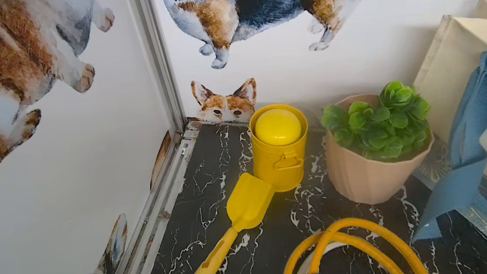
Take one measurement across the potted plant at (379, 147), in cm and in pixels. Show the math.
True size ≈ 15.2 cm
Edges: (373, 94), (385, 200)
Apparent size = √((385 − 373)² + (200 − 94)²) = 107 px
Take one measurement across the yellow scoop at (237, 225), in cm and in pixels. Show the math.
True size ≈ 16.1 cm
Edges: (215, 273), (259, 179)
Apparent size = √((259 − 215)² + (273 − 179)²) = 104 px
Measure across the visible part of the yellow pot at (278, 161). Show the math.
True size ≈ 8.0 cm
Edges: (253, 148), (305, 148)
Apparent size = 305 − 253 = 52 px
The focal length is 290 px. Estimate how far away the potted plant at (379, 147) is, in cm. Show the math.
Depth = focal length × true size ÷ apparent size = 290 × 15.2 ÷ 107 = 41.2 cm
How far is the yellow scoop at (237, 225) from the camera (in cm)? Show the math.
Depth = focal length × true size ÷ apparent size = 290 × 16.1 ÷ 104 = 44.9 cm
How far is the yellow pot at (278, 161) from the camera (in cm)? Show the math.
Depth = focal length × true size ÷ apparent size = 290 × 8.0 ÷ 52 = 44.6 cm
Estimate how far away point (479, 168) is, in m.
0.335
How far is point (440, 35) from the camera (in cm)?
37.9
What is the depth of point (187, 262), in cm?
45.8
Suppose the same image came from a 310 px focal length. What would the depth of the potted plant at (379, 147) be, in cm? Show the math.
Depth = focal length × true size ÷ apparent size = 310 × 15.2 ÷ 107 = 44.0 cm
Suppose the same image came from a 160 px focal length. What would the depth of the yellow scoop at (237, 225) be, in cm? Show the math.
Depth = focal length × true size ÷ apparent size = 160 × 16.1 ÷ 104 = 24.8 cm
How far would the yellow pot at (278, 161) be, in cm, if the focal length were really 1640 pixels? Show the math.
Depth = focal length × true size ÷ apparent size = 1640 × 8.0 ÷ 52 = 252.3 cm
